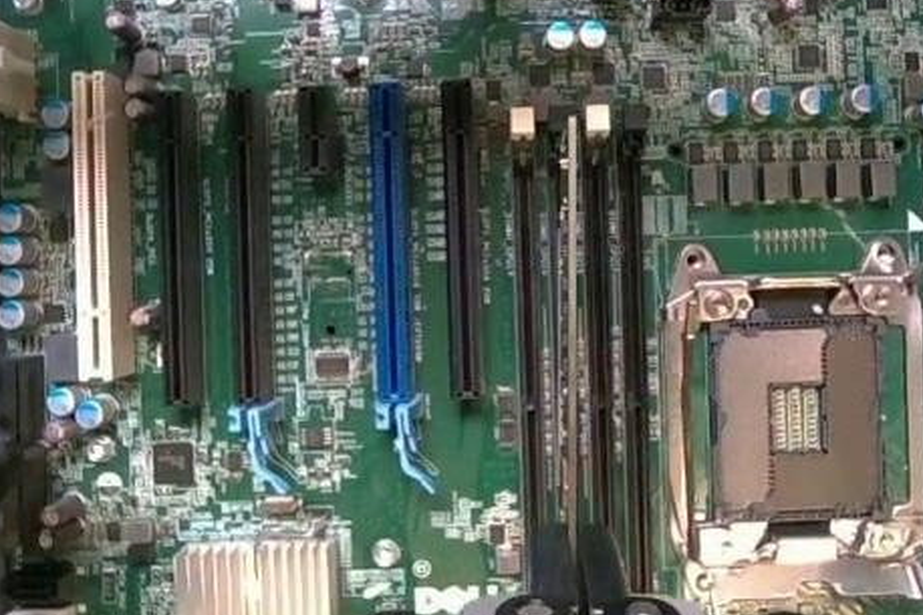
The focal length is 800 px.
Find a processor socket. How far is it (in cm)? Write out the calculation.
Position in the image: (799, 416)
Edges: (791, 278), (801, 592)
Apparent size = √((801 - 791)² + (592 - 278)²) = 314 px
Actual size ≈ 9.0 cm
Distance = focal length × actual size / apparent size = 800 × 9.0 / 314 = 22.9 cm
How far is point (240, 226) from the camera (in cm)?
22.8
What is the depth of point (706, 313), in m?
0.230
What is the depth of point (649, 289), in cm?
23.4
